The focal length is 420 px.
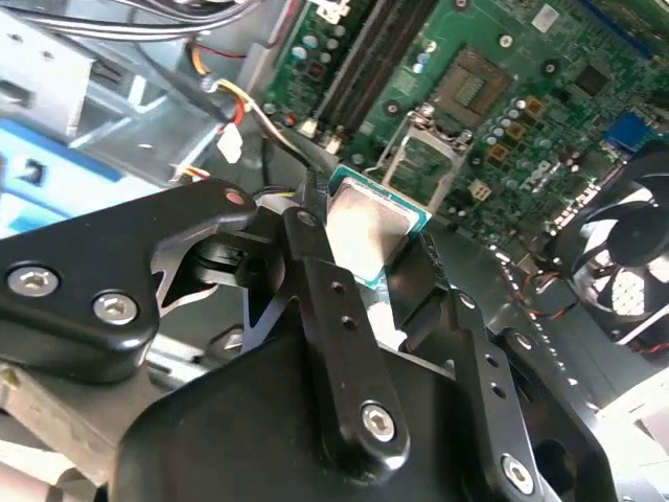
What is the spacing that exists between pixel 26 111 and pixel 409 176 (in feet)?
0.775

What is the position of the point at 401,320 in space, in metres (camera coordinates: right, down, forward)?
(0.022, 0.024, 0.135)

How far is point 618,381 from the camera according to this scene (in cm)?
22.3

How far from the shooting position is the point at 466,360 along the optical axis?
9.3 cm

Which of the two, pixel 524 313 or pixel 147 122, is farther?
pixel 524 313

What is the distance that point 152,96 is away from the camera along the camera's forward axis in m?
0.221

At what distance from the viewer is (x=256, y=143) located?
1.018 feet

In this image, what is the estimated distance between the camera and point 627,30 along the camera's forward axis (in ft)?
0.797

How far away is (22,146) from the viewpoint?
145mm

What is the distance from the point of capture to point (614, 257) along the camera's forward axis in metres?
0.234

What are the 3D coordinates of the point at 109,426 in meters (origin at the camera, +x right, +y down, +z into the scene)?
(-0.034, 0.027, 0.061)

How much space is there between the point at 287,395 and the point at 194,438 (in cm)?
1.7

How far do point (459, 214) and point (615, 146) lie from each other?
0.381 ft

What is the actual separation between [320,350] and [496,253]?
0.320 metres

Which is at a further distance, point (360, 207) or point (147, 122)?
point (147, 122)

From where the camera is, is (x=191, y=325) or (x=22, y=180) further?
(x=191, y=325)

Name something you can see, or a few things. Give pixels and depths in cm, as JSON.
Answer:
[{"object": "cpu", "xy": [369, 225], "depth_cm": 15.0}]

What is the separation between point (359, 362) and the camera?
74 mm
